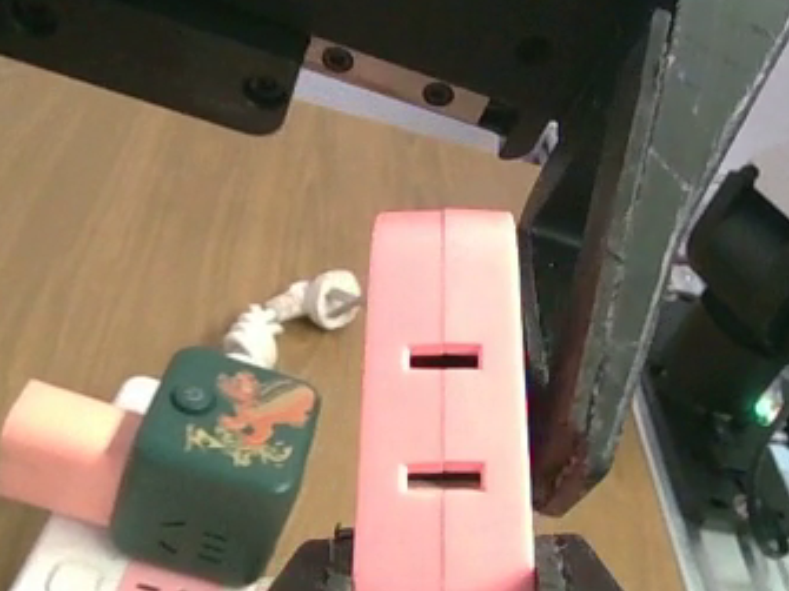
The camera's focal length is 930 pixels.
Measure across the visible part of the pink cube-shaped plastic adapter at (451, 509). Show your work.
Physical span ≈ 1.6 cm
Edges: (359, 509), (531, 509)
Span in pixels = 531 - 359 = 172 px
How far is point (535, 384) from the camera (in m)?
0.120
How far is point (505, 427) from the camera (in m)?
0.090
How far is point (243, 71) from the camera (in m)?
0.157
